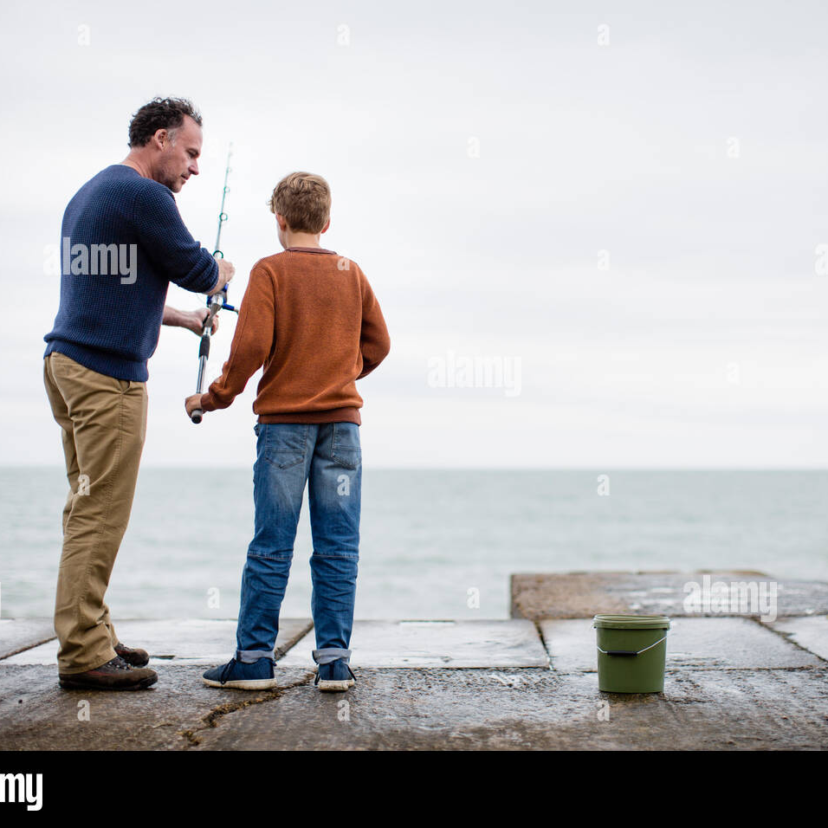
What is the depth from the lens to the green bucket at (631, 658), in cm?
312.7
